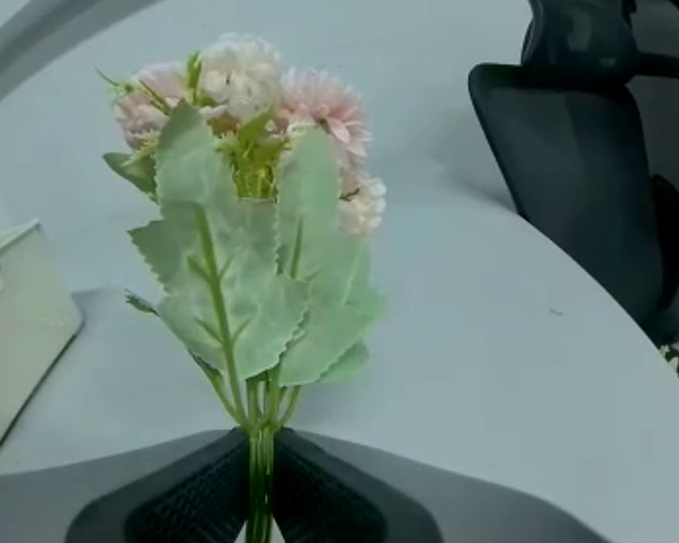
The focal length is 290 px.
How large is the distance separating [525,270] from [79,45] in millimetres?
1230

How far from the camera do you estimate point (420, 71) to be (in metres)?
0.74

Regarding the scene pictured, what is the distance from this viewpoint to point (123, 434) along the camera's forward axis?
0.16 meters

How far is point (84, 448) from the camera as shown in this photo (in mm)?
148

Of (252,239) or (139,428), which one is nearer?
(252,239)

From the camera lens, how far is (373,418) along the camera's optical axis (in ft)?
0.61

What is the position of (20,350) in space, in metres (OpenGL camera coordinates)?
(-0.299, -0.078, -0.174)

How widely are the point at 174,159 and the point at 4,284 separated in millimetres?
265

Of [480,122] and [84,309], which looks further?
[480,122]

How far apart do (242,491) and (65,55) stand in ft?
4.01

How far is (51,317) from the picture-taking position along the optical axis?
220 mm

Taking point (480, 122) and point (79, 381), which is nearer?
point (79, 381)

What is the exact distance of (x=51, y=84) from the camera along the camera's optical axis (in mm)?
592

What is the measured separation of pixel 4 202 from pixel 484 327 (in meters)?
1.68

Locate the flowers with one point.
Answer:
(244, 145)

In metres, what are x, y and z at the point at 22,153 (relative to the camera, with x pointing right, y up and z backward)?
(-1.177, 0.483, -0.678)

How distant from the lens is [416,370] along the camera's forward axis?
8.55 inches

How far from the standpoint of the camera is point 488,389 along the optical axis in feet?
0.66
